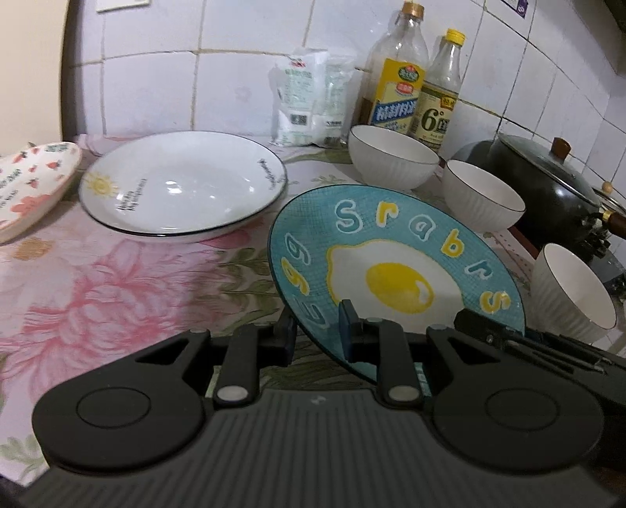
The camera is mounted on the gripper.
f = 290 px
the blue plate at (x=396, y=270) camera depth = 0.222 m
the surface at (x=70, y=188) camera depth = 0.238 m
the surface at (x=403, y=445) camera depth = 0.044 m
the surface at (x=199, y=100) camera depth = 0.369 m
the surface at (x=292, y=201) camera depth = 0.206 m
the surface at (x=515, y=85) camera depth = 0.458 m
